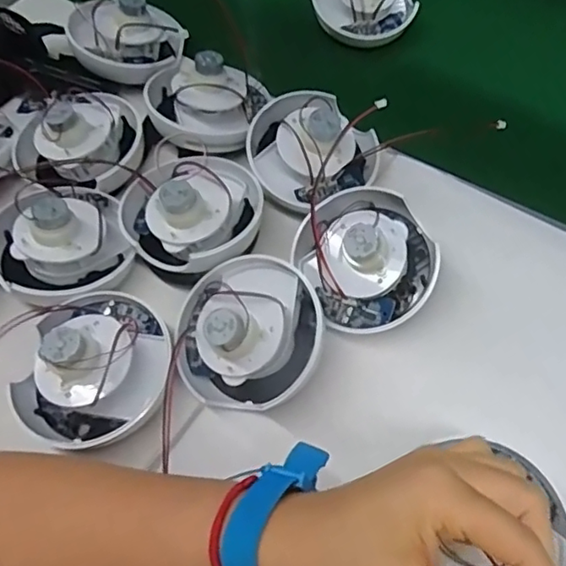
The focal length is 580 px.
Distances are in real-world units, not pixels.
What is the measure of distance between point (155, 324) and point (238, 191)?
5.06 inches

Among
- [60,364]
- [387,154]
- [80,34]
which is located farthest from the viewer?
[80,34]

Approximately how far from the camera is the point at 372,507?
0.249m

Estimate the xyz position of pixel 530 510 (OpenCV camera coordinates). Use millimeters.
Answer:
(104, 96, 238)

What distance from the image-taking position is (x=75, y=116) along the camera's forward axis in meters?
0.465

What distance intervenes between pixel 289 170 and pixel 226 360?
16.6 cm

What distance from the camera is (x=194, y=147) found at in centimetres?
48.3

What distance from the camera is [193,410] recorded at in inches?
16.62

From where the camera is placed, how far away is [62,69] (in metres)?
0.561

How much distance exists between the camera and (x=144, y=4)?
52.8 cm

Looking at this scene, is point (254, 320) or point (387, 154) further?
point (387, 154)

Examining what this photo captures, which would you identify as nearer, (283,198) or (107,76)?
(283,198)

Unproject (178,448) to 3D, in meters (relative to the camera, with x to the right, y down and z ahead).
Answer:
(-0.071, 0.115, 0.419)

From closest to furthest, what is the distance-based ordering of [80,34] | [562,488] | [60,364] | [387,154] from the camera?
[60,364] < [562,488] < [387,154] < [80,34]

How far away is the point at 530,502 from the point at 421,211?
0.951 feet

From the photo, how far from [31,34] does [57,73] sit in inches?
1.79

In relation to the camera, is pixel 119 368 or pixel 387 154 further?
pixel 387 154

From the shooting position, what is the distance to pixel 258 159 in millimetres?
470

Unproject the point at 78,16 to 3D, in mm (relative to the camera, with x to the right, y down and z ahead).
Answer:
(-189, -249, 548)

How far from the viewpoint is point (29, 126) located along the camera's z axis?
515 mm

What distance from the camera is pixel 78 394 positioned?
383 mm

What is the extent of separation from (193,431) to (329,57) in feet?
1.394

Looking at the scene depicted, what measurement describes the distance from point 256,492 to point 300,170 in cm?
25.7
